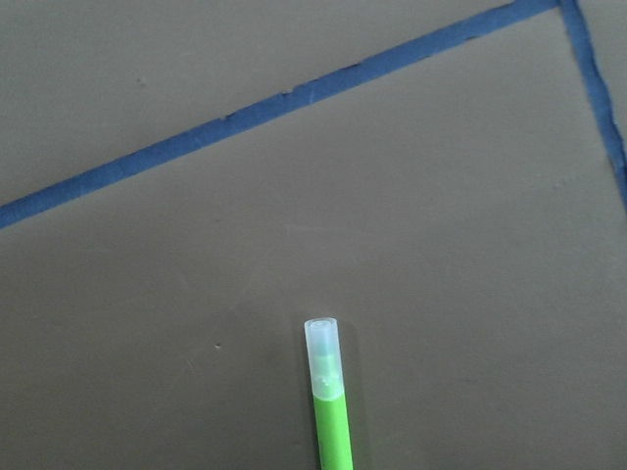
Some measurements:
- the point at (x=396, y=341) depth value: 0.223 m
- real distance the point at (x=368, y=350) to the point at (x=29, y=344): 0.167 m
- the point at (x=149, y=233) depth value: 0.217 m
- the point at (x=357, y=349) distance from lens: 0.224 m
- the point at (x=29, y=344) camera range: 0.223 m
